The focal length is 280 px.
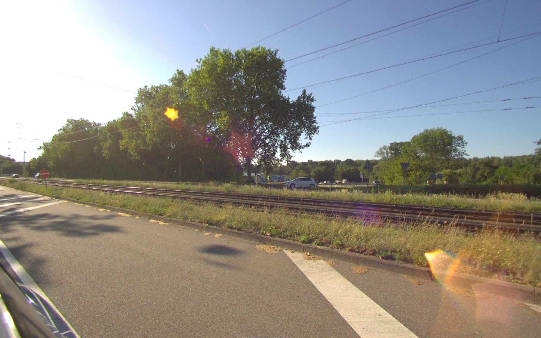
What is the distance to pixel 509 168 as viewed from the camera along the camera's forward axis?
53.8m

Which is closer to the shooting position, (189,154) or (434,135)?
(189,154)

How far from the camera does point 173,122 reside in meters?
38.7

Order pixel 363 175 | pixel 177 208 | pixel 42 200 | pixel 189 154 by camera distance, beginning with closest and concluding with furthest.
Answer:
pixel 177 208, pixel 42 200, pixel 363 175, pixel 189 154

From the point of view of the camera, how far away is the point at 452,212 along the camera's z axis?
32.7 ft

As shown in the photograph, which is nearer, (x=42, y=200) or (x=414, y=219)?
(x=414, y=219)

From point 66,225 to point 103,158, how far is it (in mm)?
75777

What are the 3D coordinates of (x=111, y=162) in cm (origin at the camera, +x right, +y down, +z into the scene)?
(-4023, -147, 7295)

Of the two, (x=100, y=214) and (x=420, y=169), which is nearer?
(x=100, y=214)

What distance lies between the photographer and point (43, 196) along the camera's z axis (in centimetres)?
1829

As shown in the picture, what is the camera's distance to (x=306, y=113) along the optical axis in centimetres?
3619

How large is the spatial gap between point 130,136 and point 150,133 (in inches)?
653

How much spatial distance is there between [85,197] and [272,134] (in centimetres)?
2728

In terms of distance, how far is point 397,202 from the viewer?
40.1 feet

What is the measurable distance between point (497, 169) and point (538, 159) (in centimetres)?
1580

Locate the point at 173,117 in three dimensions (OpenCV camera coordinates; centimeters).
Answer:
(-1283, -692, 3910)

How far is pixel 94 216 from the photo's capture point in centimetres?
972

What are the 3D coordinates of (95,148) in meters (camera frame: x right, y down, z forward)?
(-44.34, -5.05, 73.12)

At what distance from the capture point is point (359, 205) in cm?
1218

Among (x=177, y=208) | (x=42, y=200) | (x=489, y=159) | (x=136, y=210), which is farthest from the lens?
(x=489, y=159)

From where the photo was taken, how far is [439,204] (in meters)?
11.1

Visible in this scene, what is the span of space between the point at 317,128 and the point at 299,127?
11.5 feet

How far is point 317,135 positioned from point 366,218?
92.2 ft
